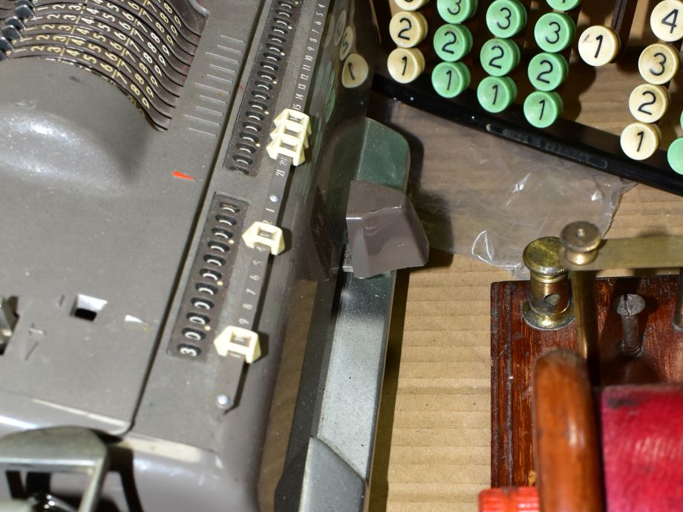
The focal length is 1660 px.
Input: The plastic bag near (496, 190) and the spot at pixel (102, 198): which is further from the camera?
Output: The plastic bag near (496, 190).
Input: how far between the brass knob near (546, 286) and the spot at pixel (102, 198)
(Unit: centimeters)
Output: 13.8 centimeters.
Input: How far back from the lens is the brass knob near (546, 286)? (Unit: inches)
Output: 19.4 inches.
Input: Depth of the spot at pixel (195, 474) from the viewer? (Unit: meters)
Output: 0.393 meters.
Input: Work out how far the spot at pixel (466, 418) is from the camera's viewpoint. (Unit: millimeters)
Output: 532 millimeters.
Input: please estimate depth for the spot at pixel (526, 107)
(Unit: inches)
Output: 21.7 inches.
